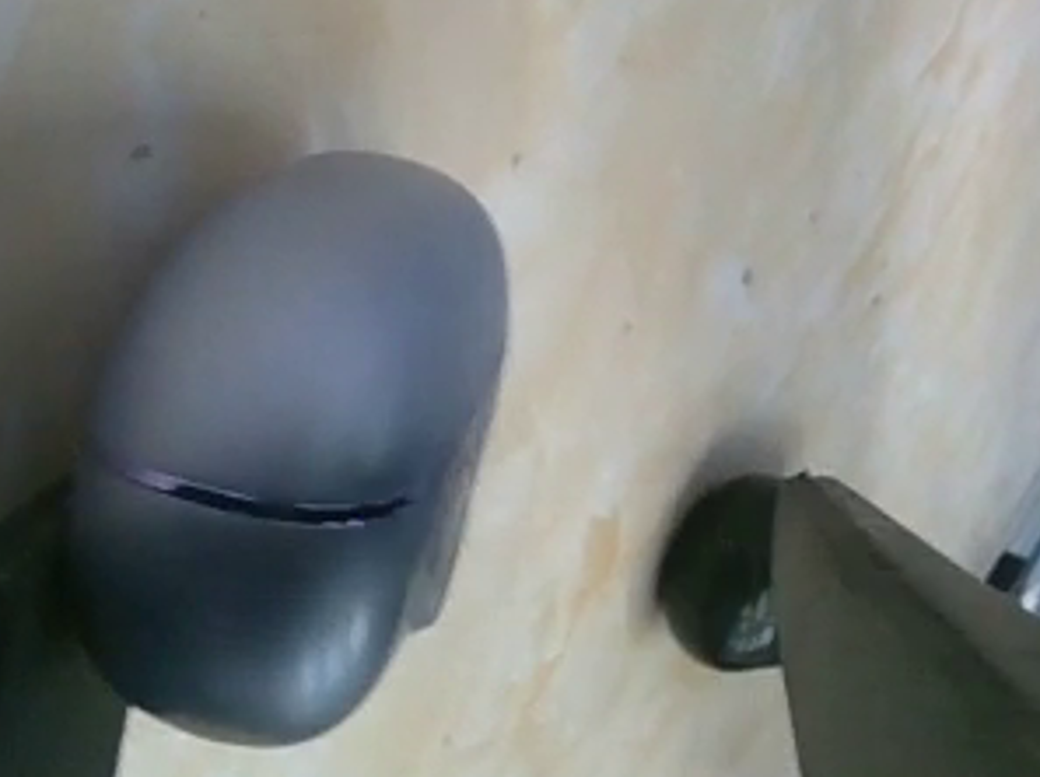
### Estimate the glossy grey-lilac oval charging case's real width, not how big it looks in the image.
0.032 m wide.

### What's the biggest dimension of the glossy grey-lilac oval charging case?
Roughly 0.051 m at its longest.

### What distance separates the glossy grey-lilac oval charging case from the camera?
That's 0.118 m.

